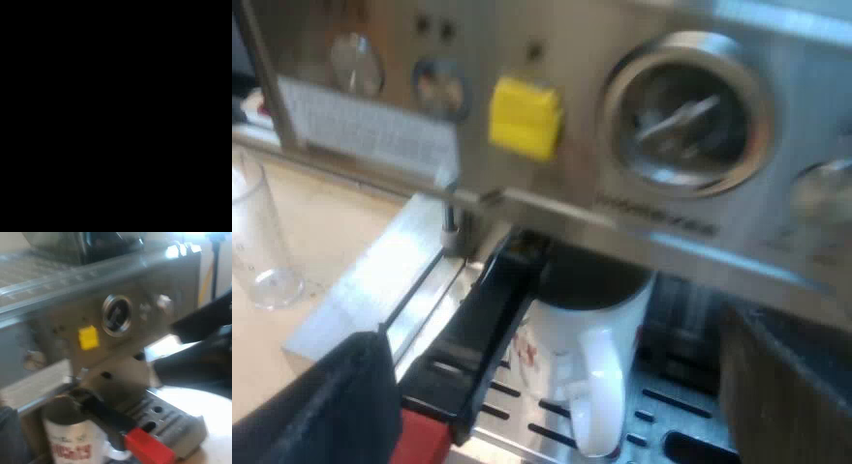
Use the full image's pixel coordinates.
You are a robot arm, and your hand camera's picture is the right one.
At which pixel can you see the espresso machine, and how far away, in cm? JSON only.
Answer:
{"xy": [581, 58], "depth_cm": 15.0}

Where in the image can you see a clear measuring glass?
[256, 237]

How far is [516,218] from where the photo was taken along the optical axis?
0.200 metres

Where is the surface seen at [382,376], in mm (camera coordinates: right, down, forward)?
(-31, 25, 109)

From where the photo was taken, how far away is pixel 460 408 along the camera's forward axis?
0.194 m

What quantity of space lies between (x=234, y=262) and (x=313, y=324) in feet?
0.230

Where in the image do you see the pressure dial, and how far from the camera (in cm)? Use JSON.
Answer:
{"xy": [685, 115], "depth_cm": 15.1}

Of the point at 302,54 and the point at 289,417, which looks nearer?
the point at 289,417

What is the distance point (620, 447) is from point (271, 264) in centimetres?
27.9

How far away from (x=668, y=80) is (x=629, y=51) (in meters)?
0.012

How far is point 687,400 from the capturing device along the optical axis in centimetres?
35.8

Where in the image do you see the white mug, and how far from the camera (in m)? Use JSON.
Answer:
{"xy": [587, 338], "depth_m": 0.279}

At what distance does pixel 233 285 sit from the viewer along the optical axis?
1.497 ft

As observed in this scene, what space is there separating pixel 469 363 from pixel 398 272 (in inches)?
9.12

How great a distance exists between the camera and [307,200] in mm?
538

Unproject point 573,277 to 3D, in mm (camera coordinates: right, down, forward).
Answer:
(11, 17, 283)

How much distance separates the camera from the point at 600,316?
0.276m

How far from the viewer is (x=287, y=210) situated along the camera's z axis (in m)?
0.527

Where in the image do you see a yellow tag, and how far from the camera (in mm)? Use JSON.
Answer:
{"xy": [522, 116], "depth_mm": 165}

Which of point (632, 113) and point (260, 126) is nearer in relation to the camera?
point (632, 113)

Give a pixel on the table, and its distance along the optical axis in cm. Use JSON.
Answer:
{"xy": [320, 223], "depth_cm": 51.9}

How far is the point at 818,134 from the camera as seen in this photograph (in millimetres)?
144

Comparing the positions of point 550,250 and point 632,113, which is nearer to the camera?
point 632,113
